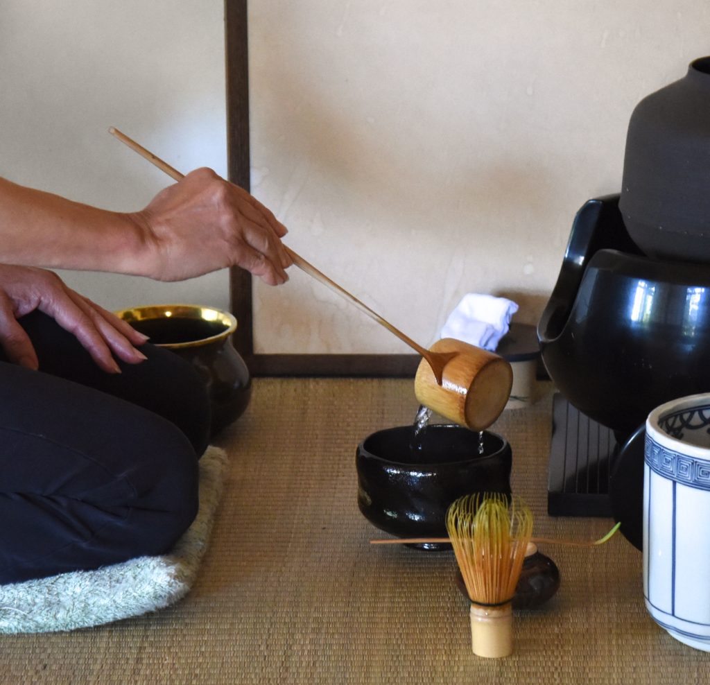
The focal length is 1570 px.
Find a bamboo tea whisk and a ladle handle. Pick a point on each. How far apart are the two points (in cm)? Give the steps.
Bamboo tea whisk: pixel (490, 564), depth ≈ 108.1 cm
Ladle handle: pixel (290, 251), depth ≈ 118.8 cm
Difference across the image ≈ 26.2 cm
Depth difference = 118.8 − 108.1 = 10.7 cm
Straight-line distance = √(difference across the image² + depth difference²) = √(26.2² + 10.7²) = 28.3 cm
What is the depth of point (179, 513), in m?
1.19
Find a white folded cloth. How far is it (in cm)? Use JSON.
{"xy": [480, 320], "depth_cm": 155.6}
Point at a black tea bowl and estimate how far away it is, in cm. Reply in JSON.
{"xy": [426, 476], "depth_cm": 117.3}
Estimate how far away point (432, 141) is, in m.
1.57
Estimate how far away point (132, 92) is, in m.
1.57
